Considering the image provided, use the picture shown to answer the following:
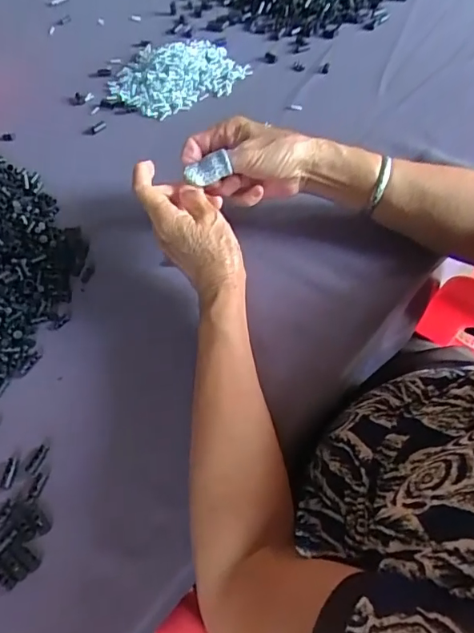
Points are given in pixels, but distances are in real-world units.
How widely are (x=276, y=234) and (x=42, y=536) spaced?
14.08 inches

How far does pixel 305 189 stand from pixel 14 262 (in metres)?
0.30

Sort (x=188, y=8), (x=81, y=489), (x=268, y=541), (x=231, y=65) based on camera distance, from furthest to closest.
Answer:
(x=188, y=8), (x=231, y=65), (x=81, y=489), (x=268, y=541)

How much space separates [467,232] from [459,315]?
9.6 cm

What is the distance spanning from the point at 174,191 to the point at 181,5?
0.49m

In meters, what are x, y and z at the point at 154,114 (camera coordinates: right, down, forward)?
(-0.108, -0.266, 0.648)

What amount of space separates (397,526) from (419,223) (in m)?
0.29

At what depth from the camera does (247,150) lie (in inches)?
17.34

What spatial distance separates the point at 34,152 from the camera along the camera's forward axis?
0.66 m

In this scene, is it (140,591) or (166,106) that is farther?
(166,106)

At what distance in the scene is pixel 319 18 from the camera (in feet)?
2.35

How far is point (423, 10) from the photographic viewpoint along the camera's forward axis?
0.71m

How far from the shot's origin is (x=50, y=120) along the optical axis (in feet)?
2.17

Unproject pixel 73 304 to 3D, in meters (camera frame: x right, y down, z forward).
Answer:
(-0.166, -0.012, 0.501)

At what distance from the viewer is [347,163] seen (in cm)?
45.9

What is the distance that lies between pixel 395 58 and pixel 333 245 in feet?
1.08

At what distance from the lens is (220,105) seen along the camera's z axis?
0.68m

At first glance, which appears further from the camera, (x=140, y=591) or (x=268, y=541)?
(x=140, y=591)

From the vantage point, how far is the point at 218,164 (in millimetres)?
445

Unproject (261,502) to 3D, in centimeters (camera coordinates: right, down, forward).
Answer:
(1.7, 12.6, 33.4)

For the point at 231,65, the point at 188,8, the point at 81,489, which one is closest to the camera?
the point at 81,489

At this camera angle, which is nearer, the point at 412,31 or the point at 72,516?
the point at 72,516

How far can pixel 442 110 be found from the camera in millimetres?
605
